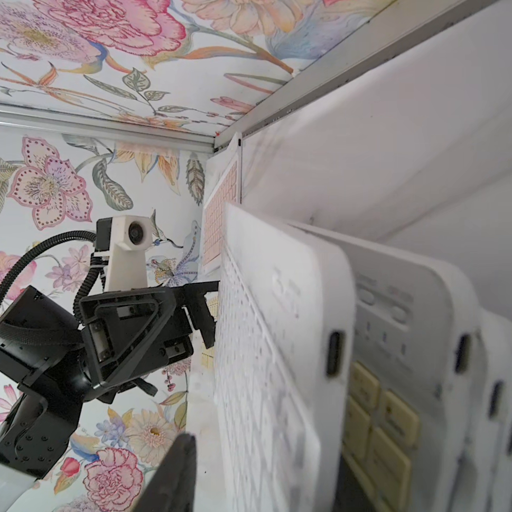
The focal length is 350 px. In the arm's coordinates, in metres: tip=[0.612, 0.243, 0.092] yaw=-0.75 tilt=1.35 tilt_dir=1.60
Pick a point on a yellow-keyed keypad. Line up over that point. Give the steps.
Yellow-keyed keypad: pixel (354, 431)
Spot straight below the gripper: (352, 449)
Error right in the image ≈ 0.001 m
Error up in the image ≈ 0.005 m
Image right, in the arm's axes = (cos(yaw), sin(yaw)) = (cos(-0.75), sin(-0.75)) = (0.732, -0.682)
Image up, in the arm's axes = (-sin(yaw), cos(yaw)) = (0.682, 0.732)
Move = error right · image right + error up · image up = 0.001 · (0.732, -0.682) + 0.005 · (0.682, 0.732) = (0.004, 0.003) m
Goal = tip + move = (0.612, 0.243) + (0.004, 0.003) = (0.616, 0.246) m
Length of the move = √(0.004² + 0.003²) = 0.005 m
Lined up before the move (within 0.02 m)? 0.005 < 0.02, so yes
